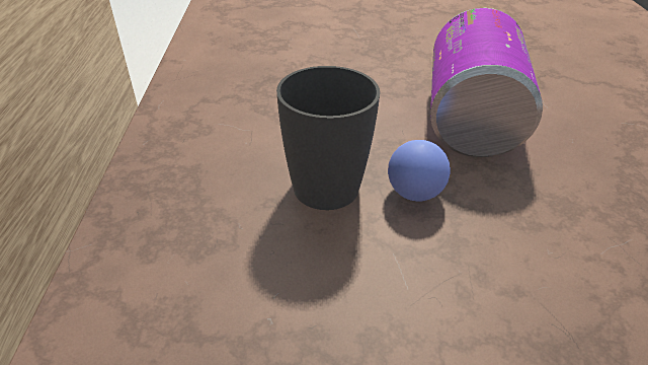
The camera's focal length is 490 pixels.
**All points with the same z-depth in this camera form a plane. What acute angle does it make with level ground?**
50 deg

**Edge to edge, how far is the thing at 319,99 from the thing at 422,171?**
0.014 metres

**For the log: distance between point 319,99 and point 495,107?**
0.120 metres

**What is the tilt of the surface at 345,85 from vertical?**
3 deg

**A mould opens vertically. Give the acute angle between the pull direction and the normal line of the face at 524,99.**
90 deg

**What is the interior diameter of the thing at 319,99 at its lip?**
0.056 metres

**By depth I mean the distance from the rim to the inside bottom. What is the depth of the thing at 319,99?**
0.073 metres

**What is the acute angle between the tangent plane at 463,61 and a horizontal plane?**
34 deg

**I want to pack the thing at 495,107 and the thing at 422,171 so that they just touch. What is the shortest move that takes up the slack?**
0.028 metres

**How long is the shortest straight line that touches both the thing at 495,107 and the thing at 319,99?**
0.057 metres

